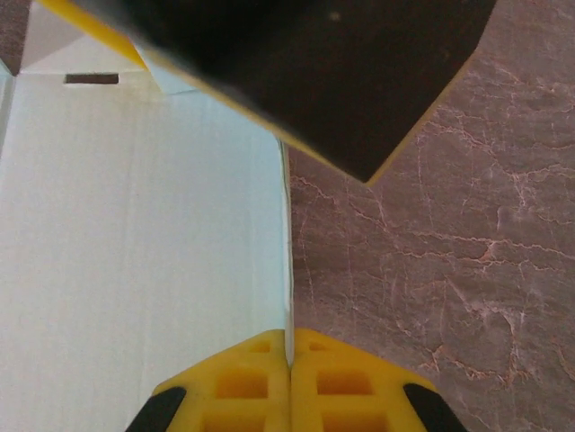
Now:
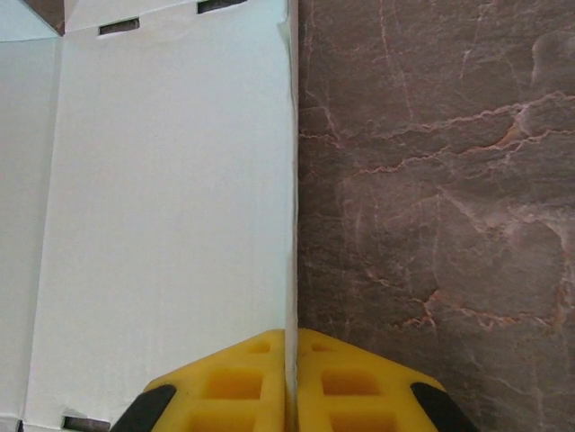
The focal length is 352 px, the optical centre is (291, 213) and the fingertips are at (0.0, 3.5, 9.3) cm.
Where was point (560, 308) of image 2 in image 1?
[510, 371]
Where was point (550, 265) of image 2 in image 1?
[505, 341]
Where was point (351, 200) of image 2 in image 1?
[390, 269]
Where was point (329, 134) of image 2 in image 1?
[379, 220]
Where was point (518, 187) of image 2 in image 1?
[489, 288]
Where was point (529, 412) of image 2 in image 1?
out of view
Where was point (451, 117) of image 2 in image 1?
[454, 234]
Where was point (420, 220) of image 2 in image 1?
[433, 294]
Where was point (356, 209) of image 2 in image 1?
[393, 276]
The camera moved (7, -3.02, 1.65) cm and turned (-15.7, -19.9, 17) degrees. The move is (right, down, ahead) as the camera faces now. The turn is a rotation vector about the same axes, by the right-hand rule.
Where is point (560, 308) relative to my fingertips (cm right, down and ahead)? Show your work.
Same point in image 1: (510, 371)
Lens distortion: small
Corrected for the turn = (510, 371) rotated by (15.7, 19.9, -17) degrees = (748, 192)
Shift in x = 748 - 560 = 188 px
Pixels from centre = 748 - 291 = 457 px
Depth = (focal length · move right - pixels from centre · move ahead) / shift = (352 · 7 - 457 · 1.65) / 188 = (2464 - 754.05) / 188 = 1709.95 / 188 = 9.1 cm
Right of the camera = (x - centre x) · depth / focal length = (560 - 291) · 9.1 / 352 = 7.0 cm
Down from the camera = (y - centre y) · depth / focal length = (308 - 213) · 9.1 / 352 = 2.5 cm
From the fingertips = (right, down, depth) - fingertips = (7.0, 2.5, 9.1) - (0.0, 3.5, 9.3) = (7.0, -1.0, -0.2) cm
If I closed now, would that point be between the fingertips? no
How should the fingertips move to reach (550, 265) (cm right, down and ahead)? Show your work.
Same point in image 1: (505, 341)
Lens distortion: small
Corrected for the turn = (505, 341) rotated by (15.7, 19.9, -17) degrees = (737, 157)
Shift in x = 737 - 550 = 187 px
Pixels from centre = 737 - 291 = 446 px
Depth = (focal length · move right - pixels from centre · move ahead) / shift = (352 · 7 - 446 · 1.65) / 187 = (2464 - 735.9) / 187 = 1728.1 / 187 = 9.2 cm
Right of the camera = (x - centre x) · depth / focal length = (550 - 291) · 9.2 / 352 = 6.8 cm
Down from the camera = (y - centre y) · depth / focal length = (265 - 213) · 9.2 / 352 = 1.4 cm
From the fingertips = (right, down, depth) - fingertips = (6.8, 1.4, 9.2) - (0.0, 3.5, 9.3) = (6.8, -2.1, -0.1) cm
If I closed now, would that point be between the fingertips? no
